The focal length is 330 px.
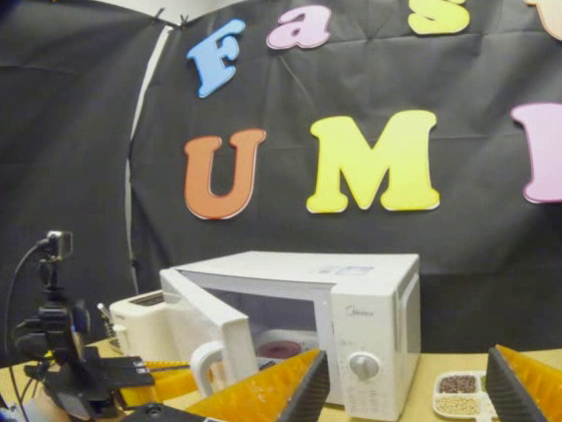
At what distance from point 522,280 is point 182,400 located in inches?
30.36

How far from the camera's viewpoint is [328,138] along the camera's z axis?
2.744ft

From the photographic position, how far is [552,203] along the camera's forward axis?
519 mm

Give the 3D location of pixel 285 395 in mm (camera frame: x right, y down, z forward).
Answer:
(-5, 79, 105)

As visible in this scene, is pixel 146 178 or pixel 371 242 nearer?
pixel 371 242

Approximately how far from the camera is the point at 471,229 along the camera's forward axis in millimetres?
618

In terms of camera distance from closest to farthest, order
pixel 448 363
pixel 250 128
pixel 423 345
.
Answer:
1. pixel 448 363
2. pixel 423 345
3. pixel 250 128

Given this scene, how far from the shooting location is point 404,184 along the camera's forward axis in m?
0.718

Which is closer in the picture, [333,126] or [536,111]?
[536,111]

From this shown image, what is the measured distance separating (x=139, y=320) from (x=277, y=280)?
1.055 feet

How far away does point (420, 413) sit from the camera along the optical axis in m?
0.370

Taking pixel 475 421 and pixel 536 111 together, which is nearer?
pixel 475 421

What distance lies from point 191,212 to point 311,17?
810 millimetres

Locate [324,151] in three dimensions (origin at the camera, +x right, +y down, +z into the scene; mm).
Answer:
(110, -180, 837)

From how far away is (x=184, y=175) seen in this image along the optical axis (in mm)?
1022

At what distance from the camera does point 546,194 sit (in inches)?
20.85

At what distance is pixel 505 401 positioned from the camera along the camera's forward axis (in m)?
0.082

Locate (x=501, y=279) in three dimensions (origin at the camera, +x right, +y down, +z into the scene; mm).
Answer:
(481, 176, 569)

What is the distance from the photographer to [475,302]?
59.6 cm

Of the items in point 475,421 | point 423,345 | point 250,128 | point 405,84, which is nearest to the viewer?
point 475,421

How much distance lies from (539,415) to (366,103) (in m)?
0.853

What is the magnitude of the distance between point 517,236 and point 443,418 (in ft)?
1.563

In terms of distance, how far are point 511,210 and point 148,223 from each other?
43.15 inches
